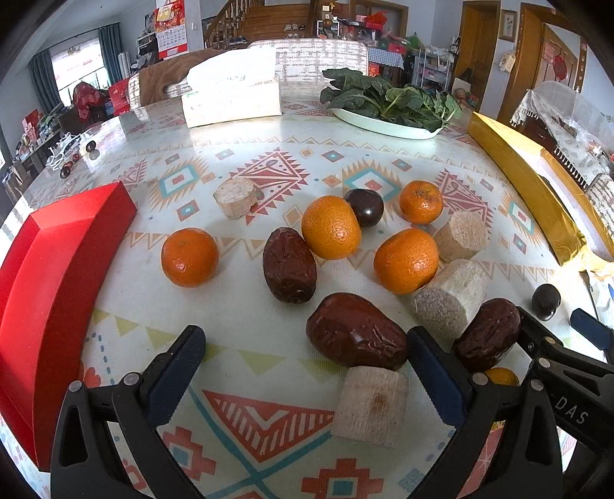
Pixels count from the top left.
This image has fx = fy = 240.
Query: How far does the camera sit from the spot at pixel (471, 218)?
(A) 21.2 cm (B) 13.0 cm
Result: B
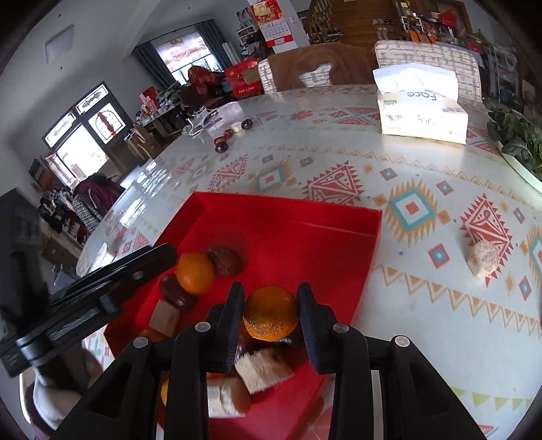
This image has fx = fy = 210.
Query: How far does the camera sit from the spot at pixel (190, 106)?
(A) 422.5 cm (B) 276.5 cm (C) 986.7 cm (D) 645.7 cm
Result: B
